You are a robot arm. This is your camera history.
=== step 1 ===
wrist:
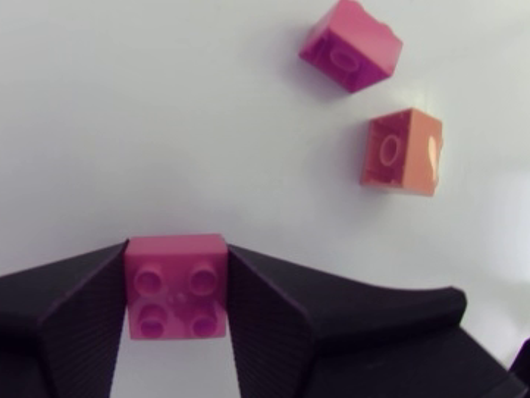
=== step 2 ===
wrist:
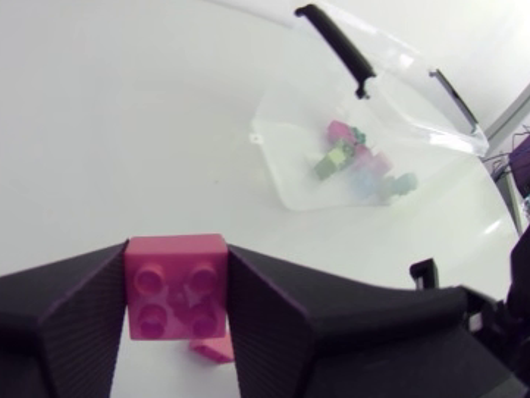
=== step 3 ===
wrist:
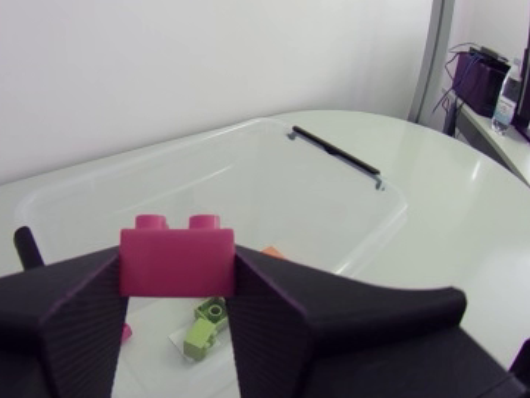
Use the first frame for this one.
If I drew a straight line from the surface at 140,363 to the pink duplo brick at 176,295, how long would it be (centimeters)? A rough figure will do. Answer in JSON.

{"answer_cm": 6}

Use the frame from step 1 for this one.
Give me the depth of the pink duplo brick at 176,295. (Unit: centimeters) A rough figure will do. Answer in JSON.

{"answer_cm": 9}

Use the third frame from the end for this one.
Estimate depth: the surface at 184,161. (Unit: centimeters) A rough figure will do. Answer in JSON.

{"answer_cm": 13}

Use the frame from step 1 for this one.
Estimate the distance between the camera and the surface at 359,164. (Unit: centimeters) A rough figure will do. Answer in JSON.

{"answer_cm": 15}

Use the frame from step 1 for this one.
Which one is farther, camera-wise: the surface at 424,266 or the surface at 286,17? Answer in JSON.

{"answer": "surface at 424,266"}

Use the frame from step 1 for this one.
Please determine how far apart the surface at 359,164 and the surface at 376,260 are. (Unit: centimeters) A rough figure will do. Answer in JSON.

{"answer_cm": 5}

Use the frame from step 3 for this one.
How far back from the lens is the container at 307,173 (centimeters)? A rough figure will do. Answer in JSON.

{"answer_cm": 35}

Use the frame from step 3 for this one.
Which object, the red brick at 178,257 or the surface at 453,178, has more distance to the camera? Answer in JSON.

{"answer": "surface at 453,178"}

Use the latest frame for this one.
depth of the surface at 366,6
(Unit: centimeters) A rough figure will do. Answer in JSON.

{"answer_cm": 86}

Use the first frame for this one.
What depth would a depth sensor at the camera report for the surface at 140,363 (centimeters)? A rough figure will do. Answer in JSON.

{"answer_cm": 13}

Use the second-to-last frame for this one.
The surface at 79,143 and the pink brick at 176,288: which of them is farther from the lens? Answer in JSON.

{"answer": "surface at 79,143"}

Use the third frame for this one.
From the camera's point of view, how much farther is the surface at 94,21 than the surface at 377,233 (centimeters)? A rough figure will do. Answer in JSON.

{"answer_cm": 19}

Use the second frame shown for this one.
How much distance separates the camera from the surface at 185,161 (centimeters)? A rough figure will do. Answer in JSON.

{"answer_cm": 34}

